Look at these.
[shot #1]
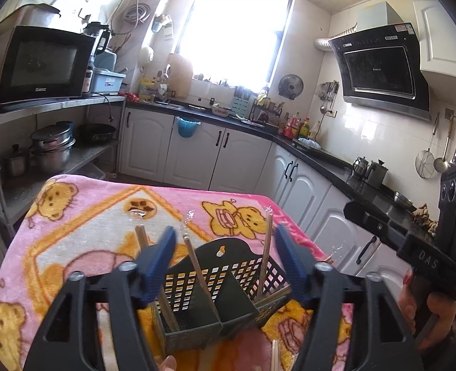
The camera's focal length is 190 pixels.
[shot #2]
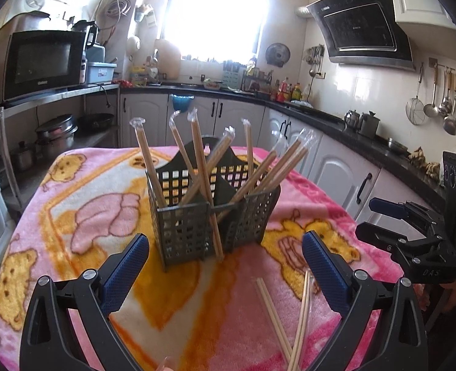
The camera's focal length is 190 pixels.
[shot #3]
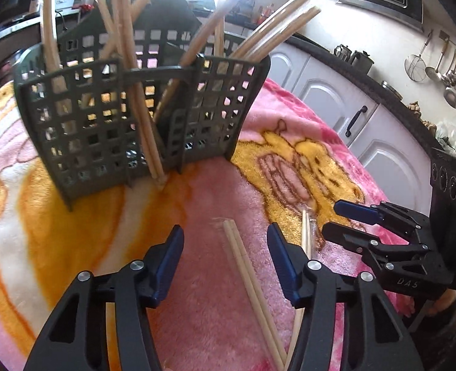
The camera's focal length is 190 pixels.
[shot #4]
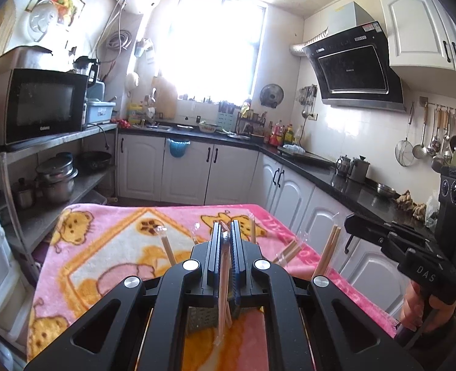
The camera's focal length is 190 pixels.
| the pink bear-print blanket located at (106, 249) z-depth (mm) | 393 |
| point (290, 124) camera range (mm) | 2019 |
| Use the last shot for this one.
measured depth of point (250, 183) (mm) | 1752 |
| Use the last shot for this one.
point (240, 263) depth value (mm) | 81 |
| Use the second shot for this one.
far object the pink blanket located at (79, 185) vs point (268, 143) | point (268, 143) |
